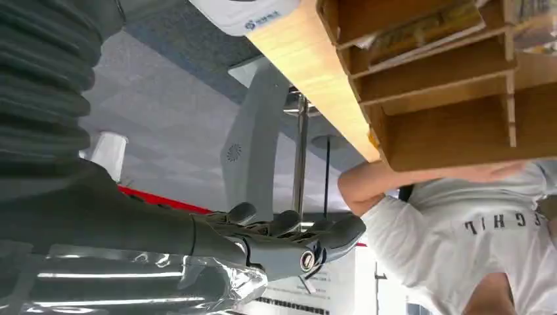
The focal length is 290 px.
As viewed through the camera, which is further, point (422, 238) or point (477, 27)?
point (422, 238)

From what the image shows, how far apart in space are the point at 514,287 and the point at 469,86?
28.22 inches

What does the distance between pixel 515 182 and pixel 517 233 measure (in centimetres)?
13.2

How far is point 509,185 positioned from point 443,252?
26.3 centimetres

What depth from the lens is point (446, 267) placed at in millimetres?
685

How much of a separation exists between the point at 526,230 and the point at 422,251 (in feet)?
0.959

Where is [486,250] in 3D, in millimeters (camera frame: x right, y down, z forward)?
(518, 227, 703)

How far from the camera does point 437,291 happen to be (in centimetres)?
68.0

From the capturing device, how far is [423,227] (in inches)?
27.94

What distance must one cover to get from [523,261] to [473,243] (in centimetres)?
13.0

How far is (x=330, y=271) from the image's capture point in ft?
18.908

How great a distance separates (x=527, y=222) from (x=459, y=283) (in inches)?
10.28

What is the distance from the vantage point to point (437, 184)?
0.772 m

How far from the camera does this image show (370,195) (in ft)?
2.340

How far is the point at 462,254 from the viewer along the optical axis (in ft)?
2.272

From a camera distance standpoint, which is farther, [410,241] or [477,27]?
[410,241]

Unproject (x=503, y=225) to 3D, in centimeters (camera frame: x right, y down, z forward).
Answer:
(58.3, 17.2, 73.1)

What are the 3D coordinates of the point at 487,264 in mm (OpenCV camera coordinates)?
(510, 259, 690)

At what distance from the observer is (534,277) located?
0.693m

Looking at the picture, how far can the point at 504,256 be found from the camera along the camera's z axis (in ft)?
2.307
